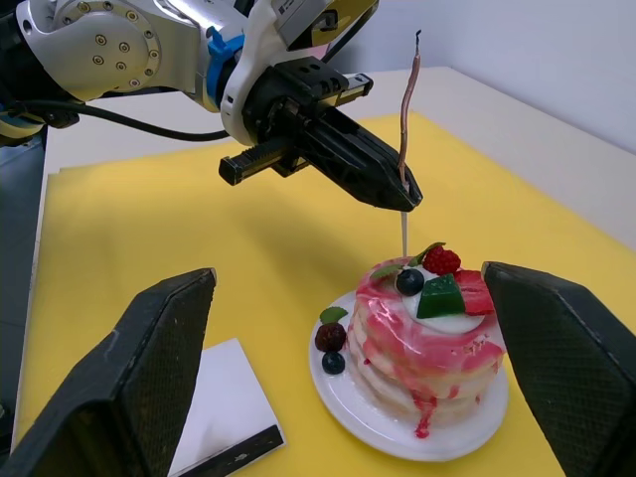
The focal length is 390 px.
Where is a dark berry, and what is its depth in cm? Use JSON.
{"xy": [409, 283], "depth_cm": 20.3}
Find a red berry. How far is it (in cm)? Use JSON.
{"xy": [440, 262], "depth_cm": 20.9}
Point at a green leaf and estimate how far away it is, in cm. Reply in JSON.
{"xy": [332, 315], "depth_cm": 26.5}
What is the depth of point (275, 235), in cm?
35.0
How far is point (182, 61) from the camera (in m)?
0.245
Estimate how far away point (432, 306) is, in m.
0.194
